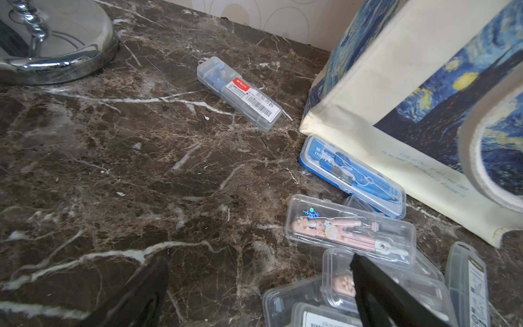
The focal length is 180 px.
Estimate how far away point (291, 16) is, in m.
0.375
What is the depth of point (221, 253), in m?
0.175
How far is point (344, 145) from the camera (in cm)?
26.3
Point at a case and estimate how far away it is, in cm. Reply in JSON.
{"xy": [251, 102], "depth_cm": 24.5}
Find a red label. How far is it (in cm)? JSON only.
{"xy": [238, 82], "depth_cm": 25.4}
